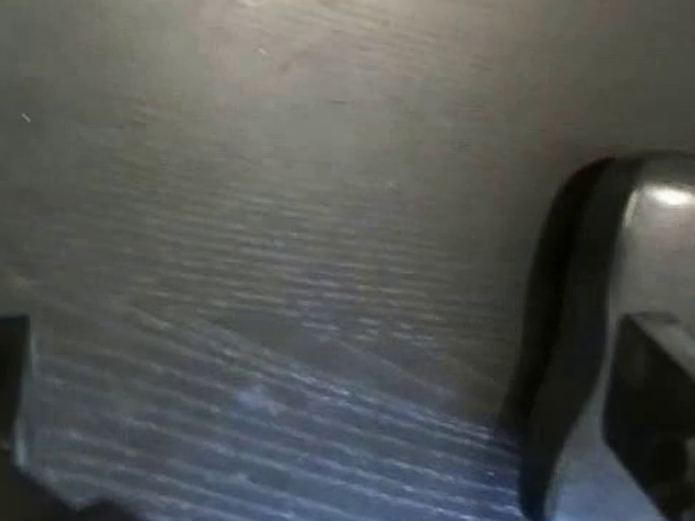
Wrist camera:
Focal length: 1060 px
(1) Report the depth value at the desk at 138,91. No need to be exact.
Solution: 0.40 m
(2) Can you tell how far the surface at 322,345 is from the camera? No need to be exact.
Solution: 0.45 m
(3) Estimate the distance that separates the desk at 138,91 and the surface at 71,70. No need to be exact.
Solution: 0.03 m
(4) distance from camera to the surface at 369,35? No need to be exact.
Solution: 0.43 m
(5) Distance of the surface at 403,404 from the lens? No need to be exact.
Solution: 0.47 m
